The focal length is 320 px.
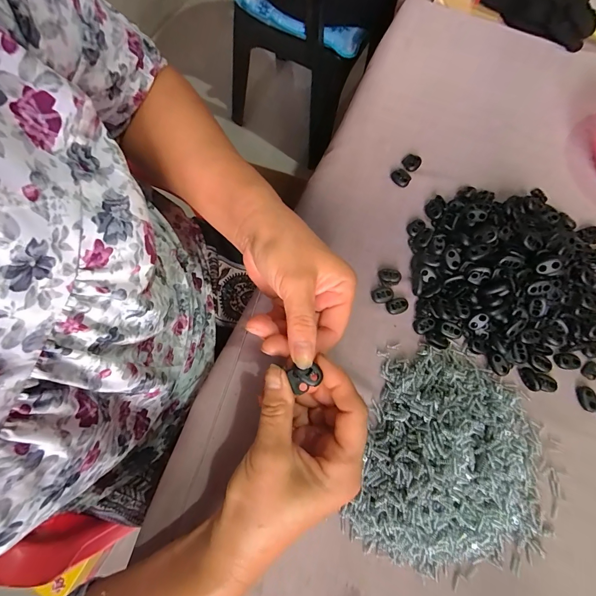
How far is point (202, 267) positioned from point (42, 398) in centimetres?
24.0

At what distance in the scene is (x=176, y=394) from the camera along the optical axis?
36.0 centimetres

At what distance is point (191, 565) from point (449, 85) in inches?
21.64

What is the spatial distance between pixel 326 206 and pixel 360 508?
11.11 inches

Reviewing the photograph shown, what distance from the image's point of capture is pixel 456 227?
0.32m

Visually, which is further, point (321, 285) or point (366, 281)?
point (366, 281)

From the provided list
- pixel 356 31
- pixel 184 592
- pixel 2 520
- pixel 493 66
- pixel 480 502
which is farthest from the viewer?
pixel 356 31

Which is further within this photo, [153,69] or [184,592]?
[153,69]

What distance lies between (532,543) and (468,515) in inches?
2.91

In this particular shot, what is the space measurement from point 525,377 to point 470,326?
0.210 ft

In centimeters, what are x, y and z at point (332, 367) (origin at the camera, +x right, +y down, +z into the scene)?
(2.3, 4.7, 21.9)

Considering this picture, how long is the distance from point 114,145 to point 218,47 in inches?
55.46

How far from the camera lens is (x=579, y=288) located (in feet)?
1.00

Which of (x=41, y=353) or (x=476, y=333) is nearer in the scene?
(x=41, y=353)

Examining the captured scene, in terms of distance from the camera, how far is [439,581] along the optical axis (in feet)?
0.82

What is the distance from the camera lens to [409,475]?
0.25m

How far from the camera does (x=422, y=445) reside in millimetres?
254

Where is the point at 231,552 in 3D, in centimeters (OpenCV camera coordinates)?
(-3.8, 14.7, 18.8)

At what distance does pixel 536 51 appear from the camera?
437mm

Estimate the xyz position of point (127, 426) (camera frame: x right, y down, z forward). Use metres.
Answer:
(-0.140, 0.105, 0.267)

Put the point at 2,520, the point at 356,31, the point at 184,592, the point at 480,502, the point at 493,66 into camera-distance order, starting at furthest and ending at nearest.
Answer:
the point at 356,31 → the point at 493,66 → the point at 480,502 → the point at 184,592 → the point at 2,520

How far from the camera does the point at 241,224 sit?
25.2cm

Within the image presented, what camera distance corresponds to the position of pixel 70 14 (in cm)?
19.2
